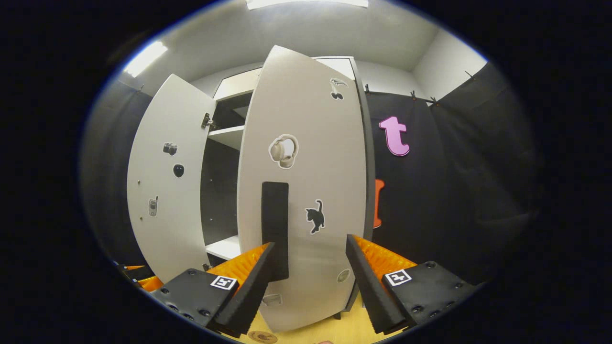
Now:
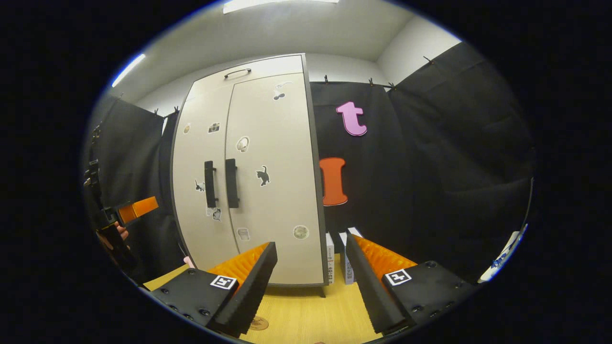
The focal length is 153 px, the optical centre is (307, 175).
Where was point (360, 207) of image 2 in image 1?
[394, 231]
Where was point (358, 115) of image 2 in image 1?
[401, 133]
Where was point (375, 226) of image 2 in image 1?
[404, 250]
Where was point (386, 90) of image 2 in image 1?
[428, 105]
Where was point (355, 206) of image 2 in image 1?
[388, 230]
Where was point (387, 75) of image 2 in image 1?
[425, 88]
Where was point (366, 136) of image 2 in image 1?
[409, 156]
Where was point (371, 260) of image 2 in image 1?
on the gripper
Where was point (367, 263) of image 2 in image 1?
on the gripper
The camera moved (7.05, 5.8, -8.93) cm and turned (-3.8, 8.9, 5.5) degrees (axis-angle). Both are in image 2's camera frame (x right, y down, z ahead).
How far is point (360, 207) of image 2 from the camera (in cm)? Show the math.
Same point in image 1: (394, 231)
Lens distortion: too large to triangulate
Estimated depth ≈ 87.7 cm
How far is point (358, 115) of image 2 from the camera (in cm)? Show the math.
Same point in image 1: (401, 133)
Lens distortion: too large to triangulate
Estimated depth ≈ 88.9 cm
